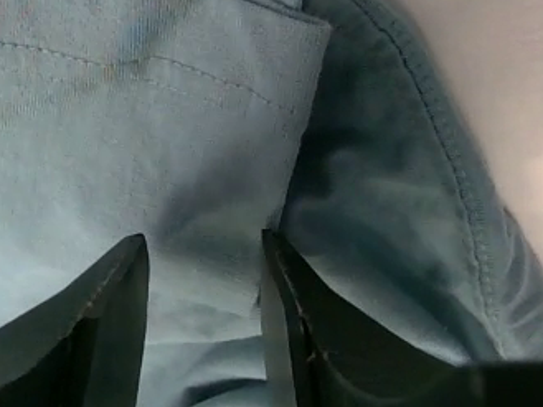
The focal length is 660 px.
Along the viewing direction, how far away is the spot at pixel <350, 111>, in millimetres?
approximately 142 mm

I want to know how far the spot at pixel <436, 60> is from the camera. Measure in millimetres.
approximately 133 mm

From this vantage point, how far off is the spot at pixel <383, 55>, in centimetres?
approximately 13.2 cm

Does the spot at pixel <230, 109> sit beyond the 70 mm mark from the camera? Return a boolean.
true

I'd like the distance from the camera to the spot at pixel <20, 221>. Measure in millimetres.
approximately 168 mm

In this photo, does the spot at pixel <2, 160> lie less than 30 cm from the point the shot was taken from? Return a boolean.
true

